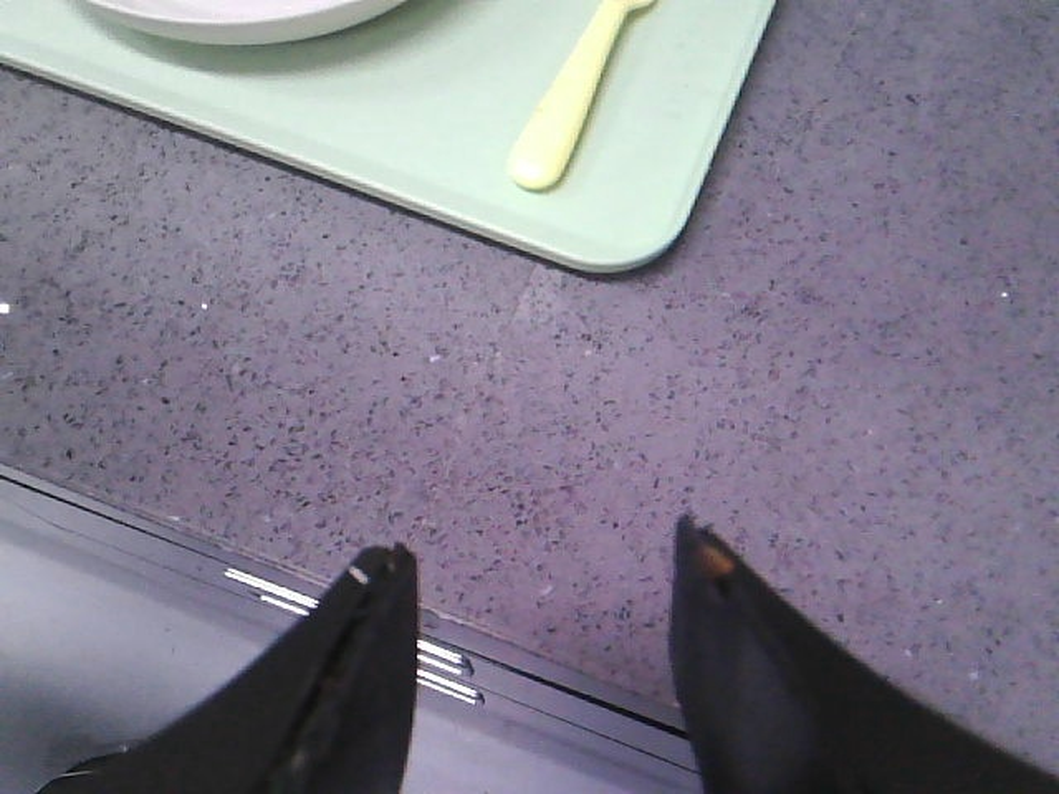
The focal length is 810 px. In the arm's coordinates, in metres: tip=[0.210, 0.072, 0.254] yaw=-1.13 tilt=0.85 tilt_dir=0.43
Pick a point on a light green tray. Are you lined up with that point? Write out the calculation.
Light green tray: pixel (406, 108)
Where the gripper would land if it went straight down: (543, 714)
Offset right in the picture ≈ -0.052 m
Offset up in the picture ≈ 0.235 m
Picture right, in the arm's axes = (cos(yaw), sin(yaw)) = (cos(-1.13), sin(-1.13)) = (0.427, -0.904)
Picture up, in the arm's axes = (-sin(yaw), cos(yaw)) = (0.904, 0.427)
Move = offset right × picture right + offset up × picture up = -0.052 × (0.427, -0.904) + 0.235 × (0.904, 0.427) = (0.190, 0.147) m
New position = tip + move = (0.210, 0.072) + (0.190, 0.147) = (0.400, 0.219) m
Length of the move = √(0.190² + 0.147²) = 0.240 m
Lined up (within 0.02 m)? 0.240 ≥ 0.02, so no
